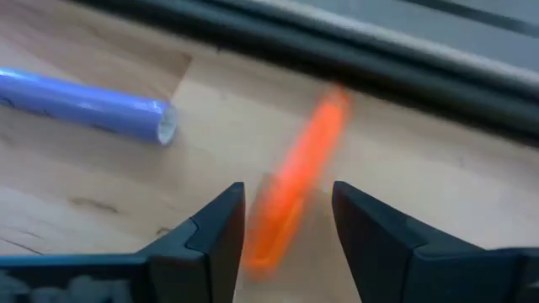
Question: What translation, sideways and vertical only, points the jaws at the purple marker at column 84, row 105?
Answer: left 87 mm, then up 33 mm

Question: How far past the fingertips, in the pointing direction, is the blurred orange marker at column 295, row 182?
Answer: approximately 13 mm

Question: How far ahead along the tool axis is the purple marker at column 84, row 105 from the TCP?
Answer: approximately 18 mm

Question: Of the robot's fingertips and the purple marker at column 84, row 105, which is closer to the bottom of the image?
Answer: the robot's fingertips

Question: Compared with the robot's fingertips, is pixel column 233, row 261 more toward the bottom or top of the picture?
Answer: bottom

